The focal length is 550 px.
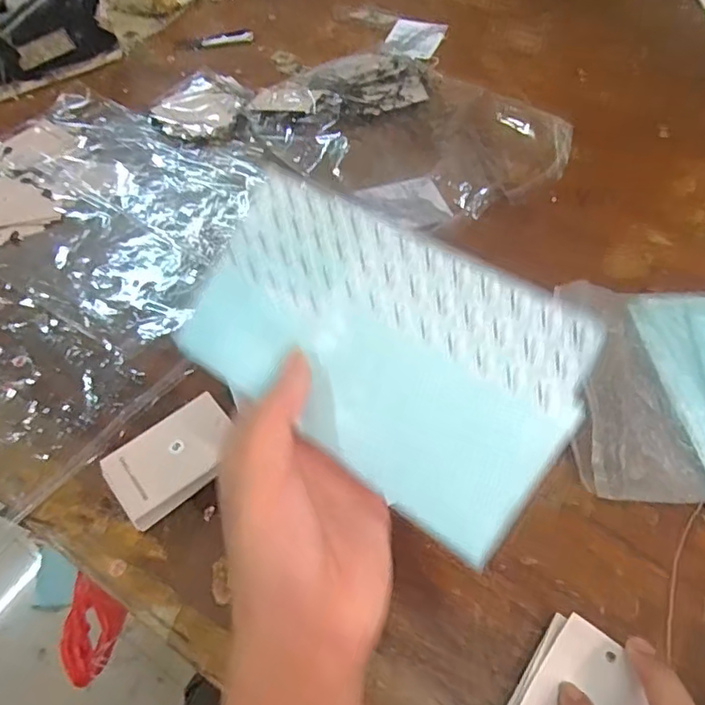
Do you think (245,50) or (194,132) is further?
(245,50)

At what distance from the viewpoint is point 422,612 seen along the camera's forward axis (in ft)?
1.01

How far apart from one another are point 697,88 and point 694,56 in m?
0.07

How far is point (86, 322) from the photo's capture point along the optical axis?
45.6 centimetres

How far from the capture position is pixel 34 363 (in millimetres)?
423

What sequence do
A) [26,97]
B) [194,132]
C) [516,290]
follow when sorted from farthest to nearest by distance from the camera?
[26,97]
[194,132]
[516,290]

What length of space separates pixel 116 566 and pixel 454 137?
0.48 m

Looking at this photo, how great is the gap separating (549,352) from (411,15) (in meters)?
0.75

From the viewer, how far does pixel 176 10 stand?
2.559ft

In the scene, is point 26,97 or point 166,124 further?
point 26,97

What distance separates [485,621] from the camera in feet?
1.00

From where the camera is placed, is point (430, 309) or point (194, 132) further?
point (194, 132)

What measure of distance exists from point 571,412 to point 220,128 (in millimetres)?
539

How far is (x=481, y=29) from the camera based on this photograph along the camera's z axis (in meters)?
0.73

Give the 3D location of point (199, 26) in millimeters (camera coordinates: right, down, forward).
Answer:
(-214, -456, 770)

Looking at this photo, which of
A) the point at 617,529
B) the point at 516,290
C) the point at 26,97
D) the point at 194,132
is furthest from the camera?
the point at 26,97

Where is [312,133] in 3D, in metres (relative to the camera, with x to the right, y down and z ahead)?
(-0.041, -0.225, 0.564)

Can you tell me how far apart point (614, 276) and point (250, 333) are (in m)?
0.35

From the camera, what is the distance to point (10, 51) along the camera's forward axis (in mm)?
642

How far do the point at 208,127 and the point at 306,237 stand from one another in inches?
17.43

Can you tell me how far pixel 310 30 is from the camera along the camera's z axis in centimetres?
74.2

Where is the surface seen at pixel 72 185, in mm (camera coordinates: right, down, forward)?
(-282, -168, 554)

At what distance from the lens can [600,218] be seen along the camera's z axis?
1.642 feet
